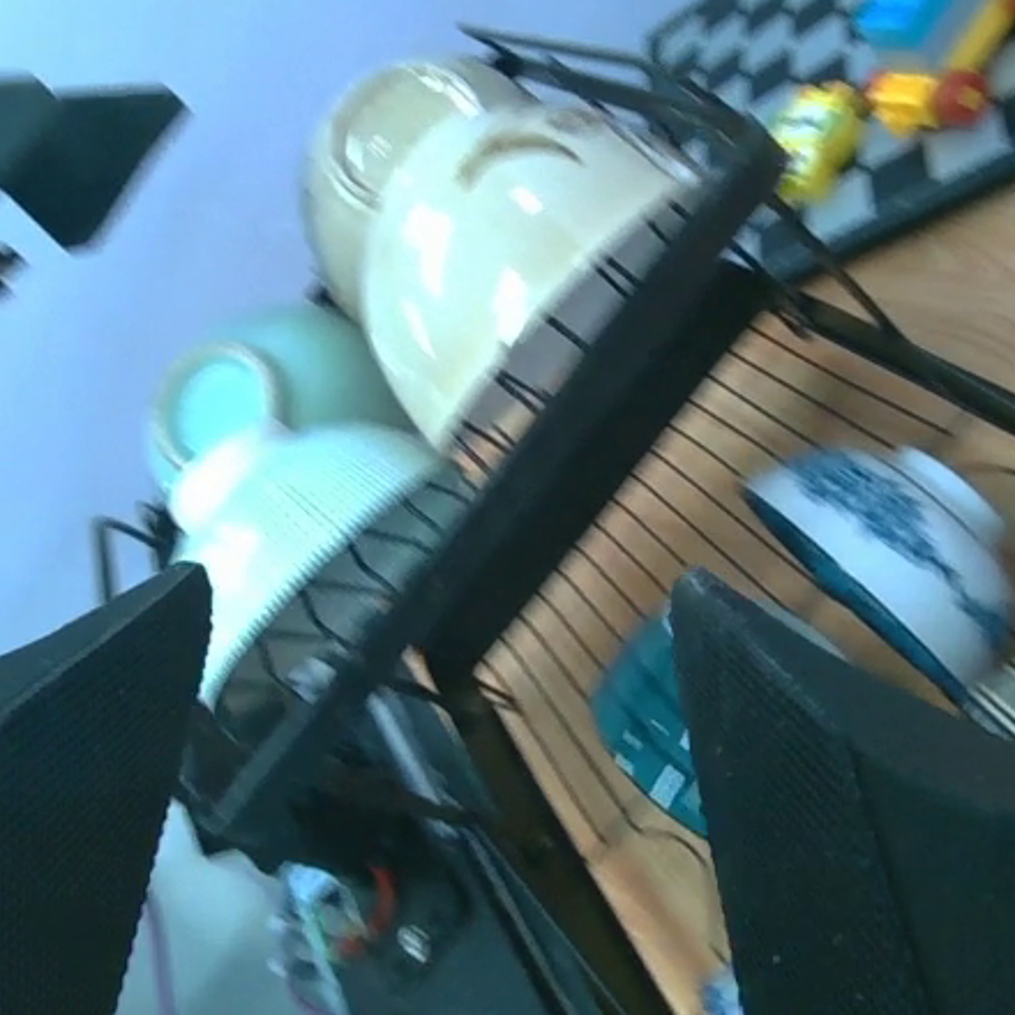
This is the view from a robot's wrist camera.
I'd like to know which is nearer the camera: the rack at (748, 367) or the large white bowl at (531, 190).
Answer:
The large white bowl sits closer.
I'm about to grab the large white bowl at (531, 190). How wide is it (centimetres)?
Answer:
About 7.3 centimetres.
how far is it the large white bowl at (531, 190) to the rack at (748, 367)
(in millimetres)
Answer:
I'd say 343 millimetres.
